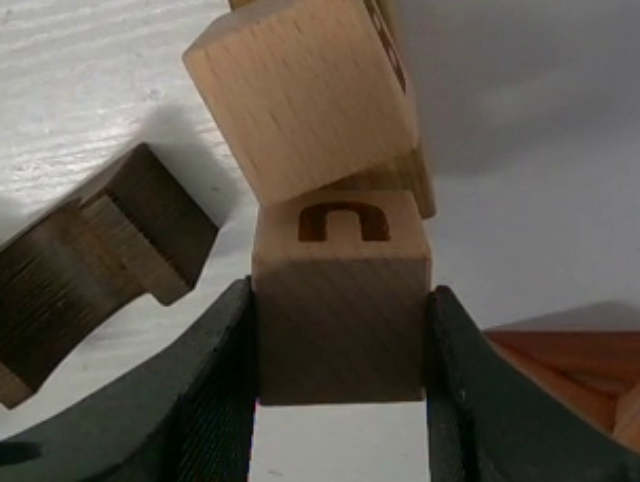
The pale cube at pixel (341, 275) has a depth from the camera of 13.6 centimeters.
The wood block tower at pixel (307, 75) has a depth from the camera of 13.1 centimeters.
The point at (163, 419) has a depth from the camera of 8.6 centimeters.
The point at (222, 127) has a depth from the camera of 13.7 centimeters.
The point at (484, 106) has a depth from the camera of 19.3 centimeters.
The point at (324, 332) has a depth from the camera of 11.6 centimeters.
